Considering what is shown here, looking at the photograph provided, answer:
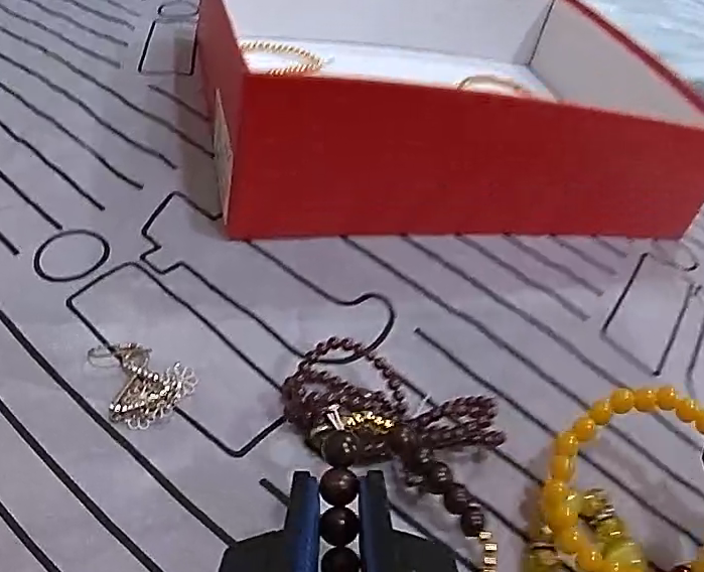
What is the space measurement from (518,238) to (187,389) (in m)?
0.150

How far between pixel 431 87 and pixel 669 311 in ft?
0.472

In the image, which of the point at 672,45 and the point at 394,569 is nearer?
the point at 394,569

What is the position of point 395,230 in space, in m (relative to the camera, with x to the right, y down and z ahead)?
(0.016, -0.021, 0.233)

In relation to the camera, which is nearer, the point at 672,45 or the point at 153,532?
the point at 153,532

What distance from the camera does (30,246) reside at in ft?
0.634

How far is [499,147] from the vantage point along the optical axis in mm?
213

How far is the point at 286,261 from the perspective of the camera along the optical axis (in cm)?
21.4

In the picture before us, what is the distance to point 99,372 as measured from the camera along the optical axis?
0.167 m

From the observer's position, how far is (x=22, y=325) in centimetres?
17.1

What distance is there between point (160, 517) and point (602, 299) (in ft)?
0.604

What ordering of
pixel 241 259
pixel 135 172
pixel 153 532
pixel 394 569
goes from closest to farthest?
pixel 394 569, pixel 153 532, pixel 241 259, pixel 135 172

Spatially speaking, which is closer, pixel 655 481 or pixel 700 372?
pixel 655 481

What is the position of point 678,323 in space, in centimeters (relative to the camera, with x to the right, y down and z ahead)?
(13.9, 1.4, 23.8)

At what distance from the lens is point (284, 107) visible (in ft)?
0.595

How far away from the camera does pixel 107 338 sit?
0.573 ft

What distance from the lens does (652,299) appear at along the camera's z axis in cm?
24.4

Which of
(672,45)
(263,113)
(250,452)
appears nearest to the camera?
(250,452)

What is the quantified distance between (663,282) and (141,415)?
22.3cm

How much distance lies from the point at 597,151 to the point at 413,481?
14.7 cm

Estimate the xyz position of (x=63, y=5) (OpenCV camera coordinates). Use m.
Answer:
(-0.181, -0.182, 0.337)

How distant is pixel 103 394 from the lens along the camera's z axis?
0.531 ft

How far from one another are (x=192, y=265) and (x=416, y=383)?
8.3 centimetres
